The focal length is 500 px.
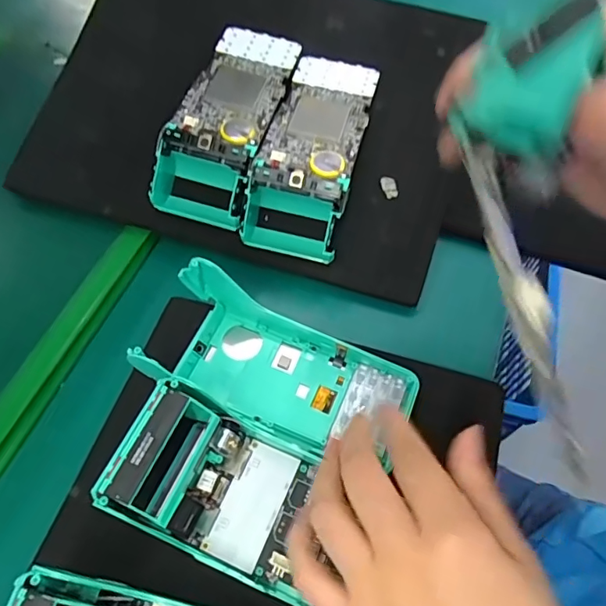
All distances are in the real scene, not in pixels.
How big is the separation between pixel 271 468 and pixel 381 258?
16.7cm

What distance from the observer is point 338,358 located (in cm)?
34.6

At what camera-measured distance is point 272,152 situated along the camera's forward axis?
1.179 ft

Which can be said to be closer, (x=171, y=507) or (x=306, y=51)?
(x=171, y=507)

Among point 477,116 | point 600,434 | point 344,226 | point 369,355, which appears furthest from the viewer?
point 600,434

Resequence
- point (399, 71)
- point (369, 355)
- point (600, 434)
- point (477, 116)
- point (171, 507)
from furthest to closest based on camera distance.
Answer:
point (600, 434) → point (399, 71) → point (369, 355) → point (171, 507) → point (477, 116)

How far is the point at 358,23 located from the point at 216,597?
1.420 ft

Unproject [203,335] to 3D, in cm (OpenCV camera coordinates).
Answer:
(-7.0, 2.3, 35.4)

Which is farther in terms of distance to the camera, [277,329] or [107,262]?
[107,262]

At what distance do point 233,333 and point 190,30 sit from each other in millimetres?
263

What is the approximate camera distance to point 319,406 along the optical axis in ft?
1.082

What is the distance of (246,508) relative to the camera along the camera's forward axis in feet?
0.959

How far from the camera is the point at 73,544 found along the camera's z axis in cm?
28.3

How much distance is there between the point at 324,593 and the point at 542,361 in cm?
13.9

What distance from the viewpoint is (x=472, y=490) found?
9.15 inches

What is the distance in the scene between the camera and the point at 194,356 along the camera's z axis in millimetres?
346

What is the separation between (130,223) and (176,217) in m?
0.039

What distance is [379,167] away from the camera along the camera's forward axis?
395 mm

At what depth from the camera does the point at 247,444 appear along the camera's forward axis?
1.025 ft

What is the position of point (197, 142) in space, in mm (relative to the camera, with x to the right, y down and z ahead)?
(-75, -114, 357)

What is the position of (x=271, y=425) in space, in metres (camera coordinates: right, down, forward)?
(-0.020, 0.078, 0.321)

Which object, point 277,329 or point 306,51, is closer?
point 277,329

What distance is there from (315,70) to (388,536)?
34.9 cm
